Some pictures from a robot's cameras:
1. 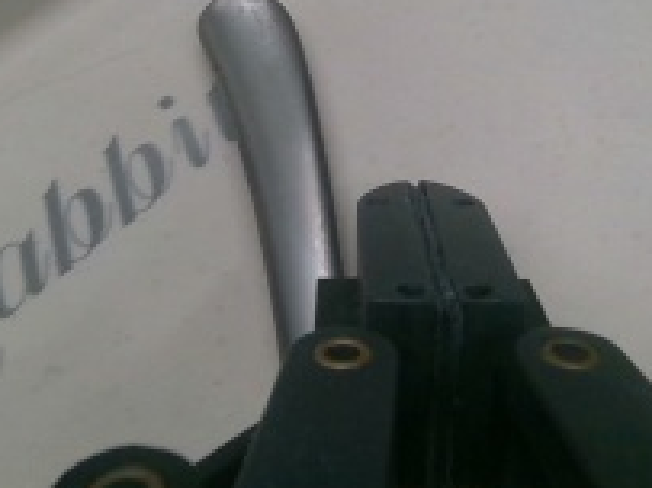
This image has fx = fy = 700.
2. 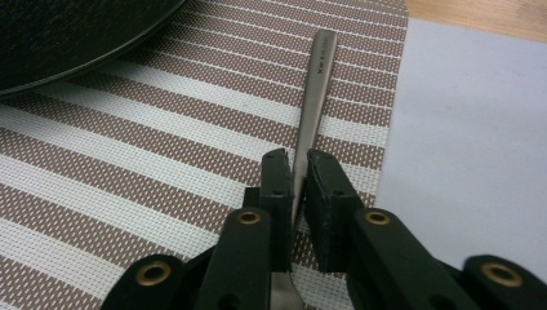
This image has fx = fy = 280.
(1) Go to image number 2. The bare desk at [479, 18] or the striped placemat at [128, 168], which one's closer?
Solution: The striped placemat, I think.
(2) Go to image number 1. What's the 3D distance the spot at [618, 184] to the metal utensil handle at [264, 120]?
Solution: That's roughly 0.062 metres.
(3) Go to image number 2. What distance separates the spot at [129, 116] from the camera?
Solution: Somewhere near 0.132 metres.
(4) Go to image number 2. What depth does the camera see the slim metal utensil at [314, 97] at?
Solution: That's 0.129 metres.
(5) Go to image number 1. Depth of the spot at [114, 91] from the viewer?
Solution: Depth: 0.133 metres.
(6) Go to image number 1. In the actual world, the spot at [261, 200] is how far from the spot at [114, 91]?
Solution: Roughly 0.042 metres.
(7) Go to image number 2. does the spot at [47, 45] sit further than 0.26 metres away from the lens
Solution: no
